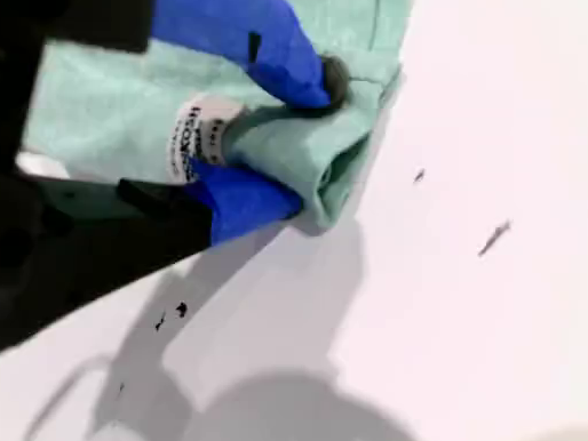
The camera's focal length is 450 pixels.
From this vantage point, how far off is the surface at (451, 141)? -> 7.3 centimetres
Locate the tshirt and estimate the distance from the camera (centimeters). -> (324, 1), 8.8 centimetres
Depth to the surface at (453, 42), please. -> 7.7 centimetres
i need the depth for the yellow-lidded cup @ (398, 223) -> no yellow-lidded cup visible
